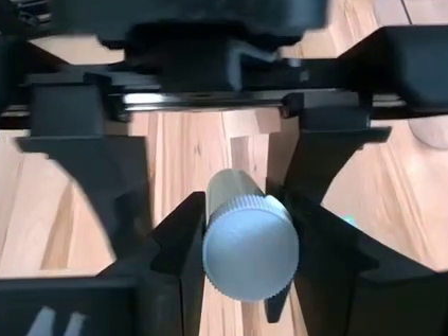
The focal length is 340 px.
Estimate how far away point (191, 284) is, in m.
0.070
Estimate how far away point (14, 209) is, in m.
0.401
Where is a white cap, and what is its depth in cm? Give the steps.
Location: (250, 242)
Endpoints: (250, 195), (250, 300)
Size in pixels = 300 - 195 = 105 px
Actual size ≈ 2.7 cm
Distance = focal length * actual size / size in pixels = 340 * 2.7 / 105 = 8.7 cm
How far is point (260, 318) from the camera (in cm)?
30.3
